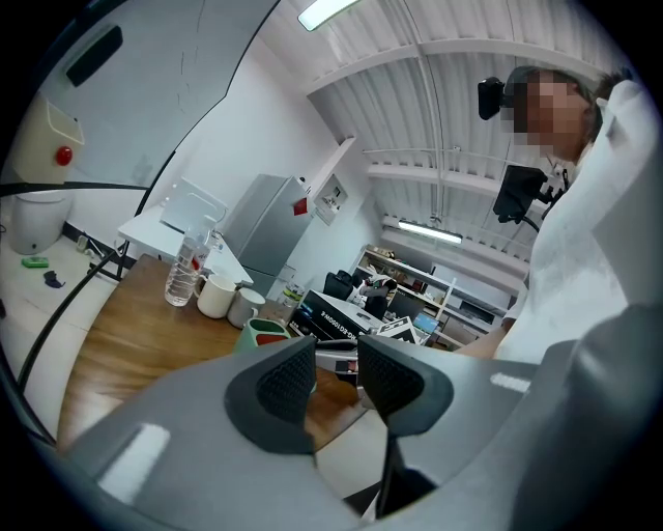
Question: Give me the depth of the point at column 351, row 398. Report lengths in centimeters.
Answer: 34.4 centimeters

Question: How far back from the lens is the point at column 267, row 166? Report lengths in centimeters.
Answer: 152.9 centimeters

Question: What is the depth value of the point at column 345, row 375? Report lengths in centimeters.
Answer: 24.8 centimeters

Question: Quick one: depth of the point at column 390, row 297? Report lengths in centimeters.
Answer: 163.4 centimeters

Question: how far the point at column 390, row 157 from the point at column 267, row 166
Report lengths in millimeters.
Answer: 1920 millimeters

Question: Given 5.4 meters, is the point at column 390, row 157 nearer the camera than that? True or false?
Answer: true

